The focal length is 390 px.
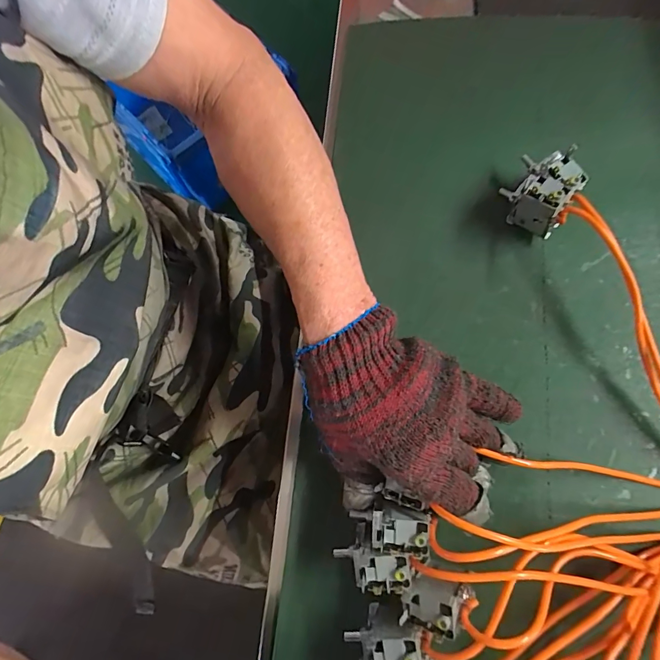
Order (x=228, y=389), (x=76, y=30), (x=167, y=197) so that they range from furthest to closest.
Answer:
(x=167, y=197)
(x=228, y=389)
(x=76, y=30)

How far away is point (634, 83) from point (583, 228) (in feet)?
0.983

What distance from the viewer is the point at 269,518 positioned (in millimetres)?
405

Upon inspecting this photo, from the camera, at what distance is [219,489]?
37.9 centimetres

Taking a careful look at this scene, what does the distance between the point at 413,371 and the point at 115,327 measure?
18.9 cm

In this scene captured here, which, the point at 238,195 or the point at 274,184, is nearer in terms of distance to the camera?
the point at 274,184

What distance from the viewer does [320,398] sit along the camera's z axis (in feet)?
0.857

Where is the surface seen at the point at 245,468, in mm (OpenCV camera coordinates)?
(-87, 143, 405)

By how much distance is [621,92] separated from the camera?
1.668ft

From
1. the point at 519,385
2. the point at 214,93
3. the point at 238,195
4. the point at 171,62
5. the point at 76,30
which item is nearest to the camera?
the point at 76,30

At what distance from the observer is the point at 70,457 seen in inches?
8.95

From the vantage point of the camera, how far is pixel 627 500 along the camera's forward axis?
30.9 cm

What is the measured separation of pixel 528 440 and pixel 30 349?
0.348 m

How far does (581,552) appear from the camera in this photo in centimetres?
26.9

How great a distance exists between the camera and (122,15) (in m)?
0.197

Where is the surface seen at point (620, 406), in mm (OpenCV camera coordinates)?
(242, 64, 326)

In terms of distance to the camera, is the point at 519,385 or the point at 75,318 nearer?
the point at 75,318

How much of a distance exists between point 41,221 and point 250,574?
1.253 feet

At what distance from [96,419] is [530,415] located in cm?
32.2

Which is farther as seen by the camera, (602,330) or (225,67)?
(602,330)

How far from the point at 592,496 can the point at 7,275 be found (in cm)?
40.2

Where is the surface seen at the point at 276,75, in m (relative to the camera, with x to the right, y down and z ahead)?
(-0.037, -0.174, 0.268)

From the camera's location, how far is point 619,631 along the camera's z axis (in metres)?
0.258
